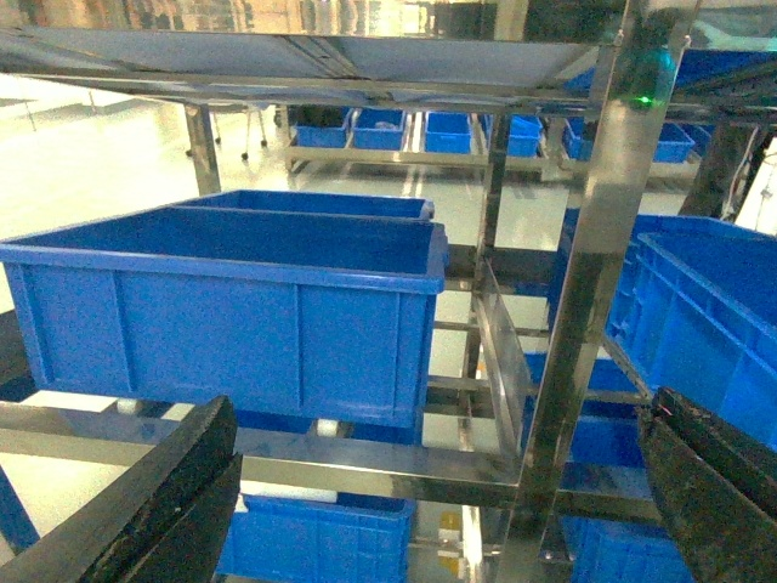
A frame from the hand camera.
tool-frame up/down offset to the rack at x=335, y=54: up 4 centimetres
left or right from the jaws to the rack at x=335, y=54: left
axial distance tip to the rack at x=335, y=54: 37 centimetres
